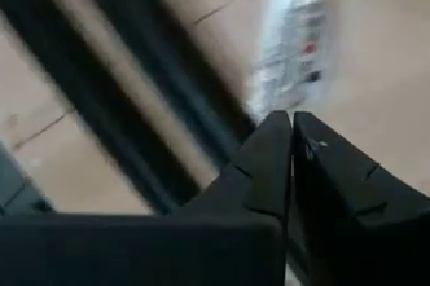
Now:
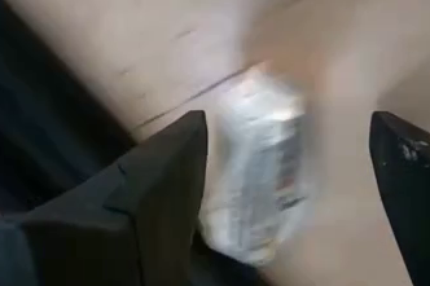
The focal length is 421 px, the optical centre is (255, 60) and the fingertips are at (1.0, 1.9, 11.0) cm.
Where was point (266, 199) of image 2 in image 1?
[293, 62]
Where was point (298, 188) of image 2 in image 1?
[319, 60]
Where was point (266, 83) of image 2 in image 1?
out of view
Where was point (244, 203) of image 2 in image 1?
[276, 63]
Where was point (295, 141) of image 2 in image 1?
[321, 9]
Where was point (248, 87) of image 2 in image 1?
out of view
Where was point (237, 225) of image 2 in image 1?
[269, 86]
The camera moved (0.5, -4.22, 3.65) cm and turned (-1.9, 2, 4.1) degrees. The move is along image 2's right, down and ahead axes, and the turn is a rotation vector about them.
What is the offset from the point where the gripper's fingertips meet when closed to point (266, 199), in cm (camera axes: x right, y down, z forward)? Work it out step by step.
In image 1: (293, 62)
Lens distortion: small
Corrected for the turn = (293, 62) rotated by (1.9, -2, -4.1) degrees = (278, 46)
Parallax in y = 46 − 199 = -153 px
Pixels from centre = 46 − 60 = -14 px
Depth = (focal length × move down − pixels from centre × move ahead) / parallax = (421 × (-4.22) − (-14) × 3.65) / (-153) = (-1776.62 − (-51.1)) / (-153) = -1725.52 / (-153) = 11.3 cm
Right of the camera = (x − centre x) × depth / focal length = (266 − 255) × 11.3 / 421 = 0.3 cm
Down from the camera = (y − centre y) × depth / focal length = (199 − 60) × 11.3 / 421 = 3.7 cm
Offset = (right, down, depth) − fingertips = (0.3, 3.7, 11.3) − (1.0, 1.9, 11.0) = (-0.7, 1.8, 0.3) cm
Would closing now pinch that exact spot? no
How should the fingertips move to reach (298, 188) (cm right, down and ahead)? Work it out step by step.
In image 1: (319, 60)
Lens distortion: small
Corrected for the turn = (319, 60) rotated by (1.9, -2, -4.1) degrees = (303, 42)
Parallax in y = 42 − 188 = -146 px
Pixels from centre = 42 − 60 = -18 px
Depth = (focal length × move down − pixels from centre × move ahead) / parallax = (421 × (-4.22) − (-18) × 3.65) / (-146) = (-1776.62 − (-65.7)) / (-146) = -1710.92 / (-146) = 11.7 cm
Right of the camera = (x − centre x) × depth / focal length = (298 − 255) × 11.7 / 421 = 1.2 cm
Down from the camera = (y − centre y) × depth / focal length = (188 − 60) × 11.7 / 421 = 3.6 cm
Offset = (right, down, depth) − fingertips = (1.2, 3.6, 11.7) − (1.0, 1.9, 11.0) = (0.2, 1.7, 0.7) cm
Would closing now pinch that exact spot? no
